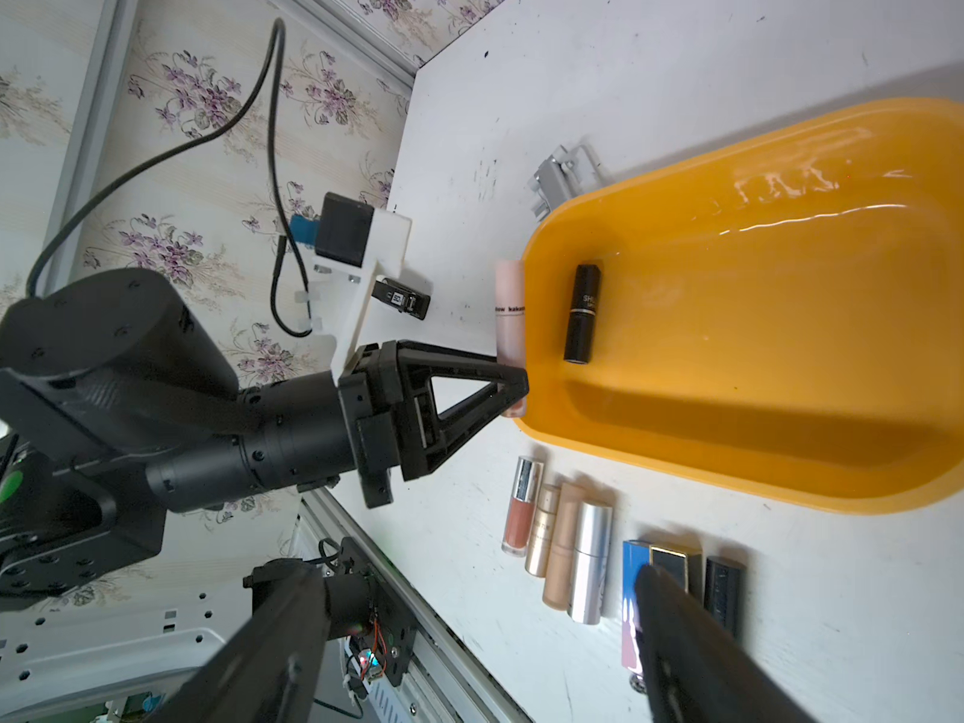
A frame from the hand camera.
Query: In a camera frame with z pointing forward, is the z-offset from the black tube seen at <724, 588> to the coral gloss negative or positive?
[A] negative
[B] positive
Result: B
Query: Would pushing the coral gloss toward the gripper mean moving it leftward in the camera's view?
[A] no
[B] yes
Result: B
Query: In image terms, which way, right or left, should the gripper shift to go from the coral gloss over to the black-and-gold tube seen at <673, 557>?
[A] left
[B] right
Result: B
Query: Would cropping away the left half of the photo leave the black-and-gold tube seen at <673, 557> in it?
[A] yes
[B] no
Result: A
